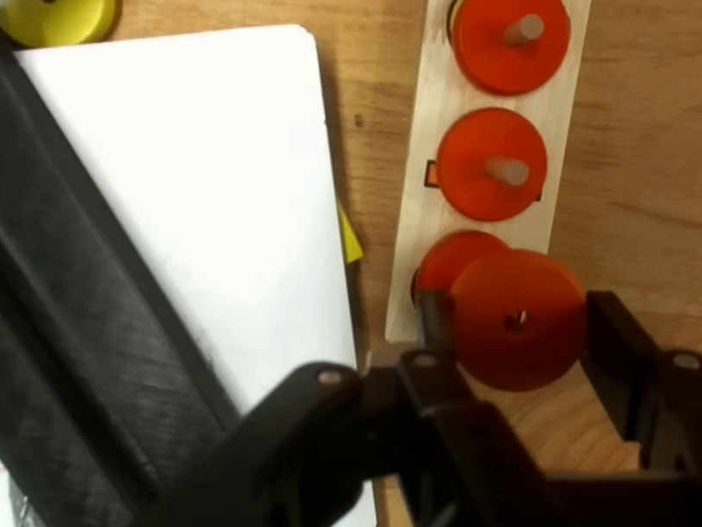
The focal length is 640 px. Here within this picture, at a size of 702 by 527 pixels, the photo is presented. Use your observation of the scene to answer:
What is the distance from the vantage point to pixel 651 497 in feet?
0.29

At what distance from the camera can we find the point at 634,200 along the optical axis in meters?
0.23

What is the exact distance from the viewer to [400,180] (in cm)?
22.3

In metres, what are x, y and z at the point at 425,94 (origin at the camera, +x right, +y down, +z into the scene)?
(0.025, -0.056, 0.207)

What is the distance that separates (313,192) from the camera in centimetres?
20.1

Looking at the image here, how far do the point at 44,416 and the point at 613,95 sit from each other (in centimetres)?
21.2

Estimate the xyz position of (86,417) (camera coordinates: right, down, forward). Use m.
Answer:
(-0.079, 0.046, 0.200)

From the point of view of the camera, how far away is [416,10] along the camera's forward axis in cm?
21.1

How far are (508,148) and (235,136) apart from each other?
0.282 ft

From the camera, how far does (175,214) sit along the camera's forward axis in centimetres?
20.2

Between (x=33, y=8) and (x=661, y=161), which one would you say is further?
(x=661, y=161)

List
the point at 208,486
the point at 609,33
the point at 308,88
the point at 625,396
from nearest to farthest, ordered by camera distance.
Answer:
the point at 208,486 → the point at 625,396 → the point at 308,88 → the point at 609,33

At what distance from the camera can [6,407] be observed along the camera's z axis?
0.20m

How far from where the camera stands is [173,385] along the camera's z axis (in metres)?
0.20

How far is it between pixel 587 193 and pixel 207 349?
5.64 inches

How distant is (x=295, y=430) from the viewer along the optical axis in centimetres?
10.5

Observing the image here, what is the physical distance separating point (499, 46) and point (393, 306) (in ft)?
0.31

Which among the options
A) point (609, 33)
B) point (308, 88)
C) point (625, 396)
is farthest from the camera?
point (609, 33)

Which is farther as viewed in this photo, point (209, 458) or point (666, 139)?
point (666, 139)

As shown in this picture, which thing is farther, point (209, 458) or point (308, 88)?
point (308, 88)

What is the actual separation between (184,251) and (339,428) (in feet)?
0.36

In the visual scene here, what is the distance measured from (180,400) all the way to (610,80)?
179 millimetres

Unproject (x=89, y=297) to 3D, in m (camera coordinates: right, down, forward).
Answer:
(-0.075, 0.010, 0.192)
